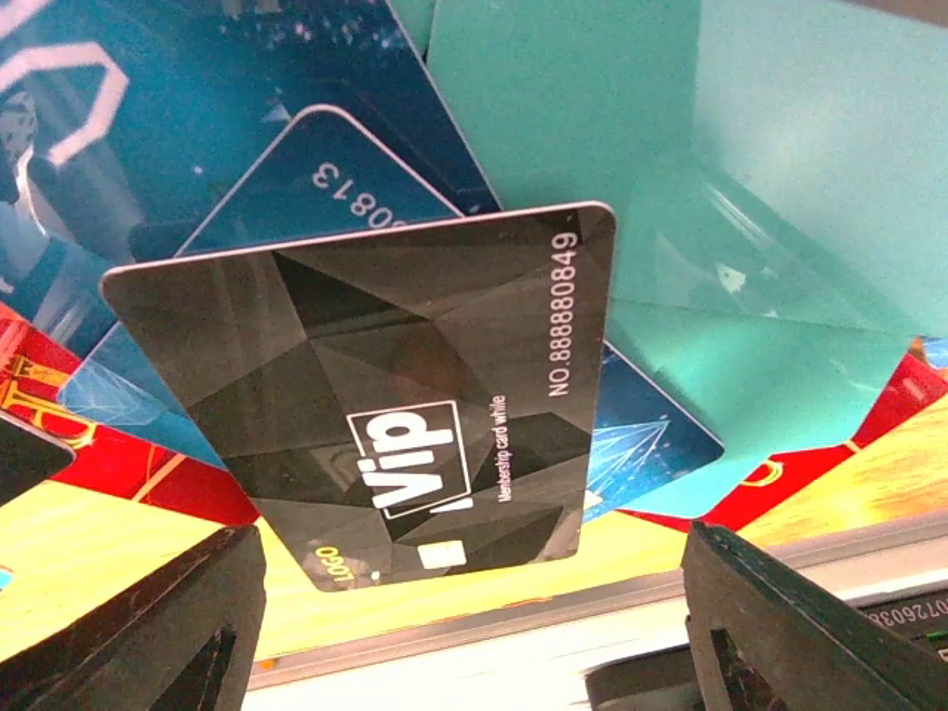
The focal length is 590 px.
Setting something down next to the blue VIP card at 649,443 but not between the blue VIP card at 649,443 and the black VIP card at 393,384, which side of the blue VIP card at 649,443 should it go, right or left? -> Right
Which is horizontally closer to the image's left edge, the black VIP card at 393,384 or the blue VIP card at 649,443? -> The black VIP card
